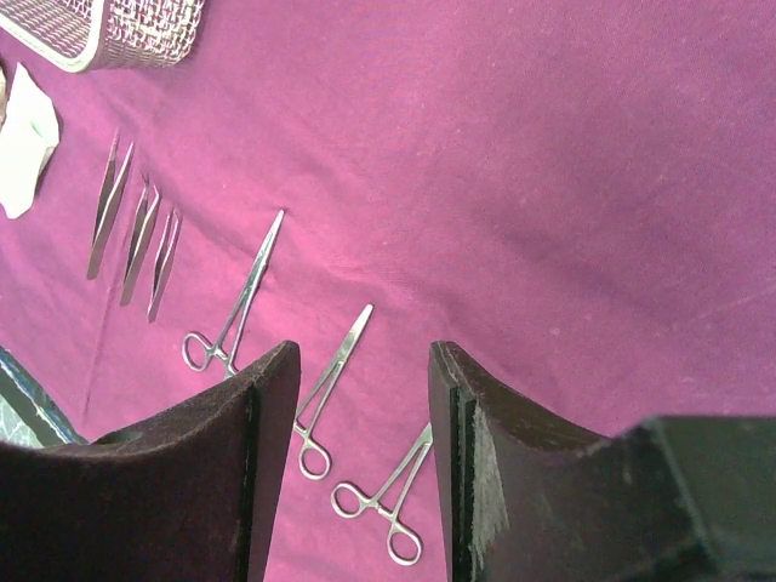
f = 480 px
Query: What is the fingertip distance to the tweezers seen at x=112, y=190? (in millimeters) Answer in a sentence.
Result: It's 299 mm.
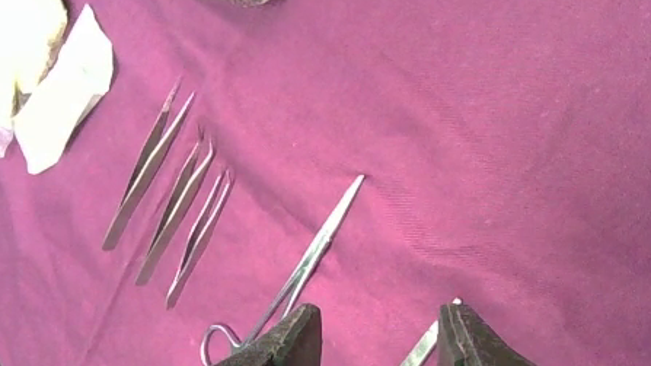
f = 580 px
Query: What is the fingertip distance to the thin metal instrument seen at x=201, y=229? (in millimeters) Answer in a sentence.
Result: It's 228 mm.
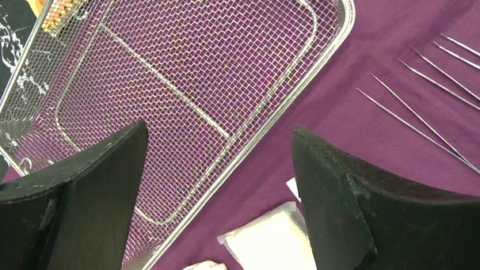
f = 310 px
Query: What is the fingertip distance to the white packet seen at x=271, y=247? (in millimeters) Answer in a sentence.
Result: It's 213 mm.
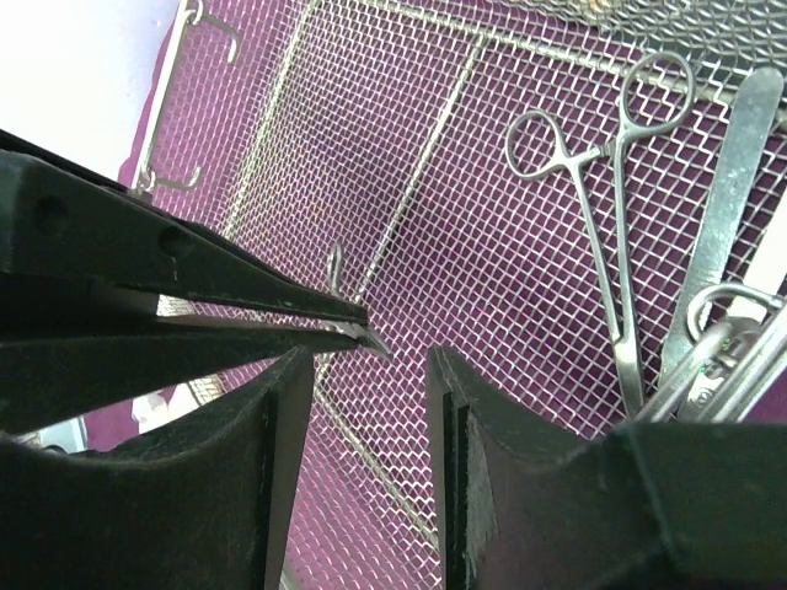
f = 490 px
Query: What is the fingertip distance to the thin metal instrument seen at x=758, y=97? (in millimeters) Answer in a sentence.
Result: It's 143 mm.
